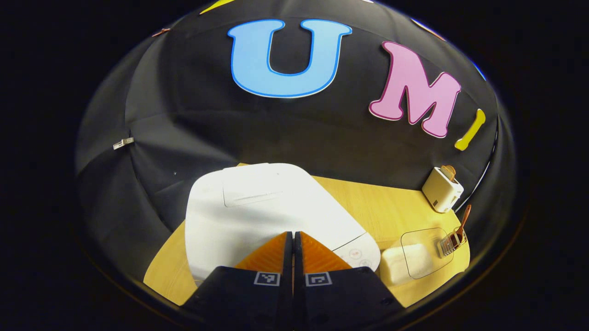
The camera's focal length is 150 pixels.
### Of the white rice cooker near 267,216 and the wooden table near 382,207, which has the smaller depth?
The white rice cooker.

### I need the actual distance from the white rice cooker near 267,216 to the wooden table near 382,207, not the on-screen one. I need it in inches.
19.3 in.

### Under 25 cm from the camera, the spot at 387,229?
No.

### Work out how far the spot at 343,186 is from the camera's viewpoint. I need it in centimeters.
58.6 cm.

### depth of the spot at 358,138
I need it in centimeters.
43.4 cm.

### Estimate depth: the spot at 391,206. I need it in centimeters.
48.6 cm.

